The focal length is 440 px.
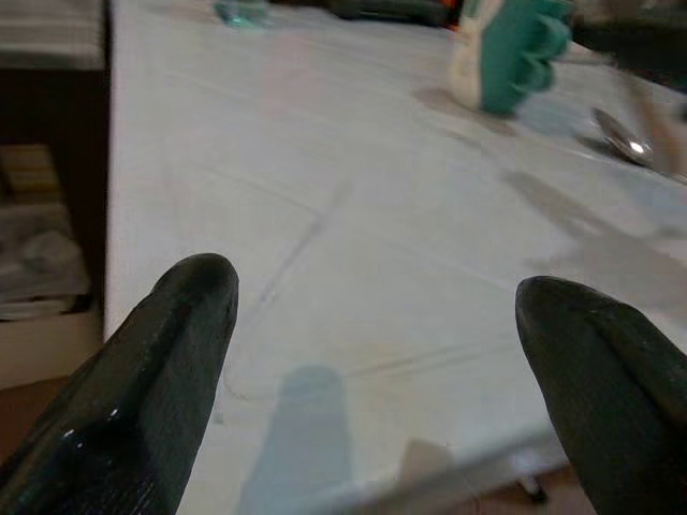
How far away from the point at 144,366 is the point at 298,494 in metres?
0.072

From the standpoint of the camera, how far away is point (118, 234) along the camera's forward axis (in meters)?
0.193

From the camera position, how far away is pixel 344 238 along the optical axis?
210mm

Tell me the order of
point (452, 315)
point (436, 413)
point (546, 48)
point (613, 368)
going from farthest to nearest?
point (546, 48) → point (452, 315) → point (436, 413) → point (613, 368)

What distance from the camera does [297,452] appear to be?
12.2 centimetres

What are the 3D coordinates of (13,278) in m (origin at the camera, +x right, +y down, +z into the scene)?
(-0.645, 0.046, 0.819)

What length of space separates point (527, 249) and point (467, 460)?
0.127 m

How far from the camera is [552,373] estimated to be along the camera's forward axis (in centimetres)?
8.6

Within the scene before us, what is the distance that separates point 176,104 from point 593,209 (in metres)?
0.298

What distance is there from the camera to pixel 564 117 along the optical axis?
16.58 inches

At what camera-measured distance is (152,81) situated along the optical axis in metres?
0.361

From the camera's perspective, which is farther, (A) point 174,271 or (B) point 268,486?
(B) point 268,486

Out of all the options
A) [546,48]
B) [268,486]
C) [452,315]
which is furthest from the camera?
[546,48]

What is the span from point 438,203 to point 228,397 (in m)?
0.165

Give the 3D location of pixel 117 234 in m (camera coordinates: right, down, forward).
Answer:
(-0.104, -0.009, 0.193)

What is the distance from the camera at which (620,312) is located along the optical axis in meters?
0.075

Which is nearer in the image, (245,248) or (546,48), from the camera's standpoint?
(245,248)

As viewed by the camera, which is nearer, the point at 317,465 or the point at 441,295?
the point at 317,465

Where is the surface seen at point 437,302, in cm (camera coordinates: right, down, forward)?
(3.6, 2.0, 18.2)

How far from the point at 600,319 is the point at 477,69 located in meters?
0.356

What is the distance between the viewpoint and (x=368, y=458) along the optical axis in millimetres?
124

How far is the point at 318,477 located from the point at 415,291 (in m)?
0.089

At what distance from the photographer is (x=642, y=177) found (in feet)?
1.066
